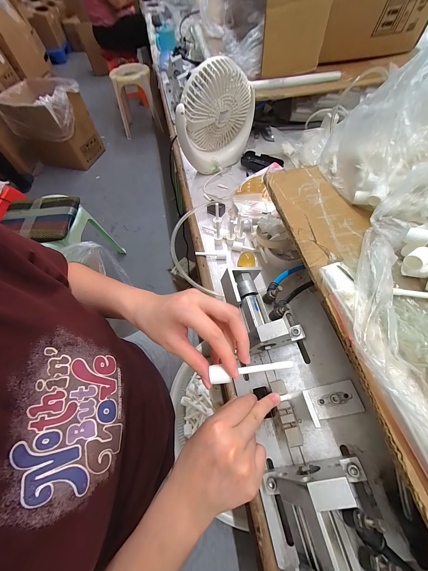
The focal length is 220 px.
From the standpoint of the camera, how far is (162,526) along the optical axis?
0.198 meters

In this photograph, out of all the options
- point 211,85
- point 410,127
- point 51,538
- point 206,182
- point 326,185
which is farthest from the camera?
point 206,182

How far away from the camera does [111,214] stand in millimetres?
1631

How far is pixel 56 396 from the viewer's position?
7.57 inches

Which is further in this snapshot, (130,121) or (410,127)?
(130,121)

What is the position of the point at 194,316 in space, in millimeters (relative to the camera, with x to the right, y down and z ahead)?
(-18, 29, 203)

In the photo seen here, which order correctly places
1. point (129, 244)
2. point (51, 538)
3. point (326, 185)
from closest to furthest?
point (51, 538), point (326, 185), point (129, 244)

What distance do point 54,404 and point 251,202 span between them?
0.496 meters

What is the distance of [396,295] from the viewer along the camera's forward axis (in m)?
0.244

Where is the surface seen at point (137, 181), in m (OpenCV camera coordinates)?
(-0.632, -0.855, 1.797)

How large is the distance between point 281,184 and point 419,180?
6.78 inches

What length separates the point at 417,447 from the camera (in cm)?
17.3

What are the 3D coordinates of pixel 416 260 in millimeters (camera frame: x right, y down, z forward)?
(217, -27, 234)

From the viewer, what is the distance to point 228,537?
15.58 inches

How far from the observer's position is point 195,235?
49.1 cm

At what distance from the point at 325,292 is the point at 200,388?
0.378 metres

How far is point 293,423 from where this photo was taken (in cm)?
25.7

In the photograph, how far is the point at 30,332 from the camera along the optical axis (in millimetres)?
186

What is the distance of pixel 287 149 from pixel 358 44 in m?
0.344

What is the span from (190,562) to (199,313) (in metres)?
0.463

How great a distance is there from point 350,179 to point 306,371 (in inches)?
11.67

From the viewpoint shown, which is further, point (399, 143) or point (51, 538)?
point (399, 143)
